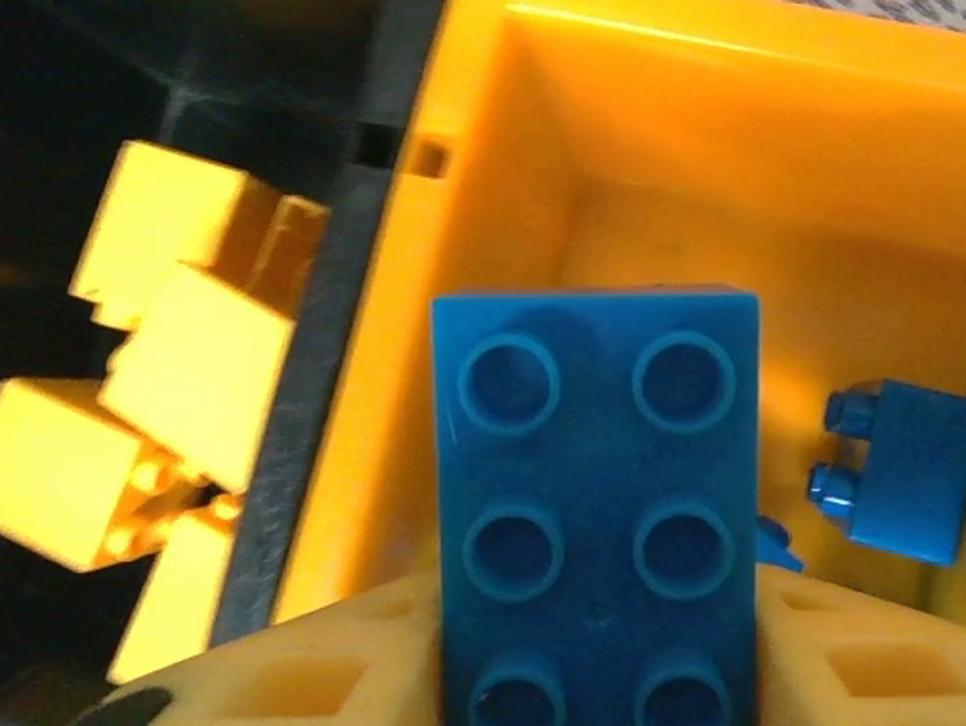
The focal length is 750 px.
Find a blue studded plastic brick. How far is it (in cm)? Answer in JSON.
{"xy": [598, 509], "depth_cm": 7.1}
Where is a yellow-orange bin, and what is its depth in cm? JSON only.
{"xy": [793, 127], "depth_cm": 12.5}
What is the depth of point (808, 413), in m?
0.173
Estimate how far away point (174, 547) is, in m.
0.160
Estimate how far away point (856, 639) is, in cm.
7.1
